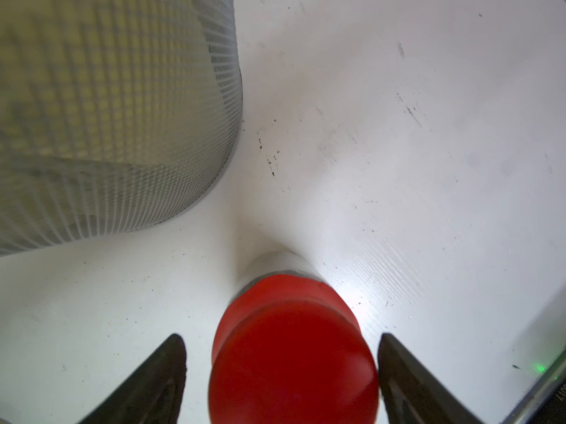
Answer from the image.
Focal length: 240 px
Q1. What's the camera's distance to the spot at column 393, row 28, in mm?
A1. 231 mm

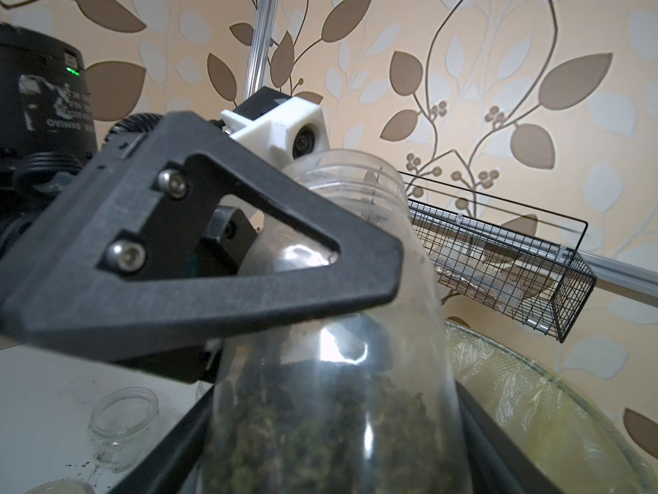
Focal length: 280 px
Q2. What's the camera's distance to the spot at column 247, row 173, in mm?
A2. 84 mm

